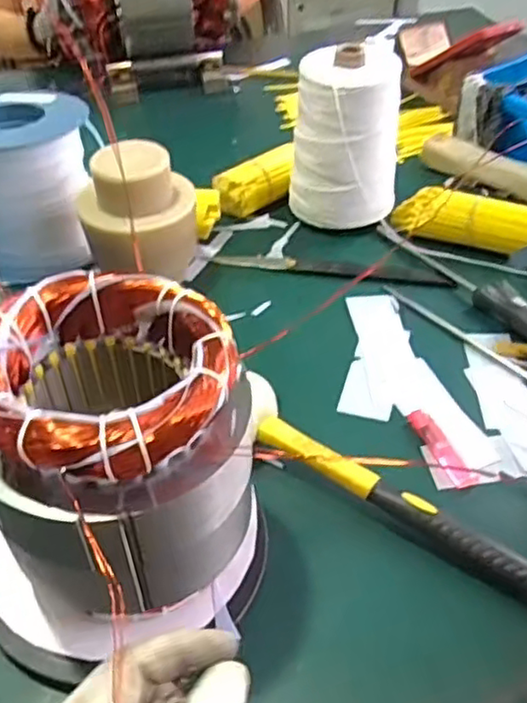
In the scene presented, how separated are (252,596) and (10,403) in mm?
214

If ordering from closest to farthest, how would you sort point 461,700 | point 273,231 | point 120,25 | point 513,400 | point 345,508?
point 461,700 < point 345,508 < point 513,400 < point 273,231 < point 120,25

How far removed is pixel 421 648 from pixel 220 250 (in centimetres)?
47.5

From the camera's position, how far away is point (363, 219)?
0.74 m

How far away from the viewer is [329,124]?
684mm

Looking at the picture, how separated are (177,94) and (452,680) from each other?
94.4cm

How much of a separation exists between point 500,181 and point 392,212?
141mm

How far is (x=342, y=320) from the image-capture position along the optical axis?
2.127ft

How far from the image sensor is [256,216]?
79.2cm

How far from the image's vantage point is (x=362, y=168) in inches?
27.90

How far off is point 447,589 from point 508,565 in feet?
0.15

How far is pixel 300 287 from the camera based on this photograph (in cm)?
68.3

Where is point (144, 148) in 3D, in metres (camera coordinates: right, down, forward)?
(-0.110, -0.186, 0.635)

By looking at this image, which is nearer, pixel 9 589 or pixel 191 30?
pixel 9 589

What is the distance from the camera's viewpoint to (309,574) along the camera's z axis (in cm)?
44.4

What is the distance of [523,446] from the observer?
1.715 feet

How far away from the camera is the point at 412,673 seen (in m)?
0.40

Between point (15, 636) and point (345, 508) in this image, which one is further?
point (345, 508)

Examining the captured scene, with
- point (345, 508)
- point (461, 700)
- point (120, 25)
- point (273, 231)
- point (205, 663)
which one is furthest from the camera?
point (120, 25)

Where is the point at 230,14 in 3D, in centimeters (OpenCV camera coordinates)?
(-5.2, -51.8, 108.9)

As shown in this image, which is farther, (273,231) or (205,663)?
(273,231)

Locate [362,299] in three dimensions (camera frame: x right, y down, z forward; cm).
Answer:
(9.9, -5.1, 66.9)

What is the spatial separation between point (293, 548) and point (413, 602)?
90 millimetres
